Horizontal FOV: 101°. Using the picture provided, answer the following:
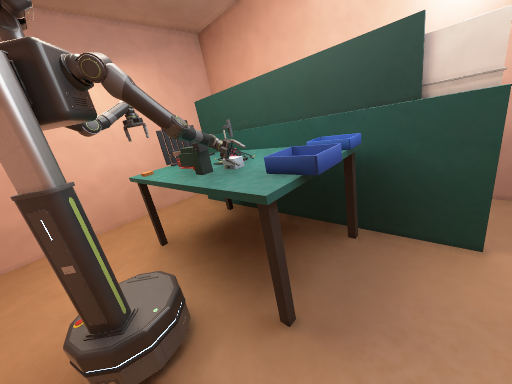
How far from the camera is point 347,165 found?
150.8cm

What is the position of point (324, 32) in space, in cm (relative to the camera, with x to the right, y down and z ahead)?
(73.1, -170.2, 226.5)

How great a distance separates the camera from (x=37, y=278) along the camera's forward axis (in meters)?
2.014

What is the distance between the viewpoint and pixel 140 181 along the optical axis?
176.9 centimetres

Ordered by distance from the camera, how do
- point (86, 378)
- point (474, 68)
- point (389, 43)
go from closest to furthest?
point (86, 378) → point (474, 68) → point (389, 43)

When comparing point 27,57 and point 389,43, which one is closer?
point 27,57

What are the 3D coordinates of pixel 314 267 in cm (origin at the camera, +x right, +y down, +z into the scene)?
(40.1, 51.7, 145.4)

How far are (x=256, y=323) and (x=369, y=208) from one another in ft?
3.925

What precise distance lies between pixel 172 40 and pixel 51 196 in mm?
3487

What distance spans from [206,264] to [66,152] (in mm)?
2253

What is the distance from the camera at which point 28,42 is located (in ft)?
2.269

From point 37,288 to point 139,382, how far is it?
1.677 meters

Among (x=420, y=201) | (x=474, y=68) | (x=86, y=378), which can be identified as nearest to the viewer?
(x=86, y=378)

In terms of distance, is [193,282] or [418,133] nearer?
[418,133]

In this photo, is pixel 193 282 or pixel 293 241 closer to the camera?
pixel 193 282

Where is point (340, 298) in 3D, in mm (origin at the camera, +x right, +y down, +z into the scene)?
(471, 593, 1182)

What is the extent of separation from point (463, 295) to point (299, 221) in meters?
1.232

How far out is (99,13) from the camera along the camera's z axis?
2.523 m

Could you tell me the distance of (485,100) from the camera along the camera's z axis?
1083 millimetres

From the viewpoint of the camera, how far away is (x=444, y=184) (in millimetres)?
1313

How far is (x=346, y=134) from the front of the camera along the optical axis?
1457 mm

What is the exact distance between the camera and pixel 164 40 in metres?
3.172

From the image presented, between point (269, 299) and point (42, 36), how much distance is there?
347.0 centimetres
